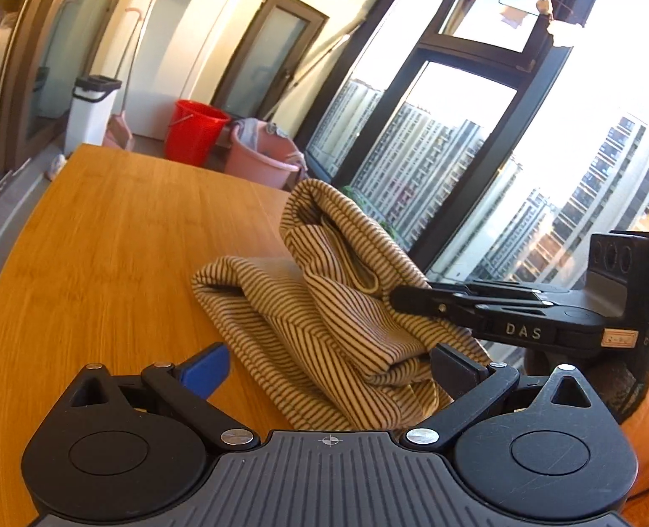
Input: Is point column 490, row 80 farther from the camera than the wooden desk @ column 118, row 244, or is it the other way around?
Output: Point column 490, row 80, by depth.
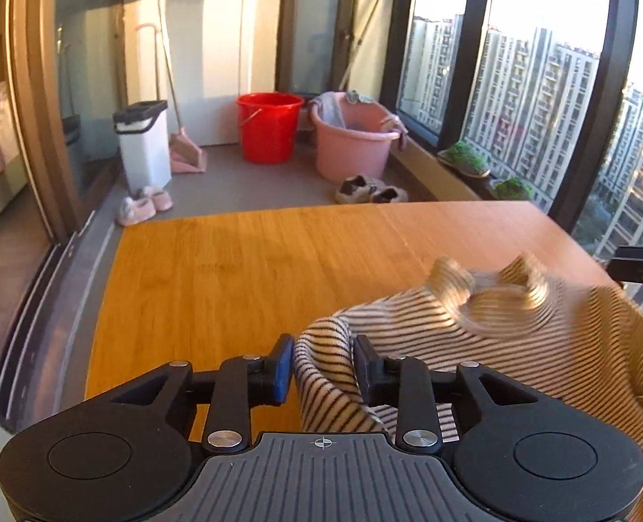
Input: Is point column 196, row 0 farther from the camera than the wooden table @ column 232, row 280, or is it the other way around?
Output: Point column 196, row 0, by depth.
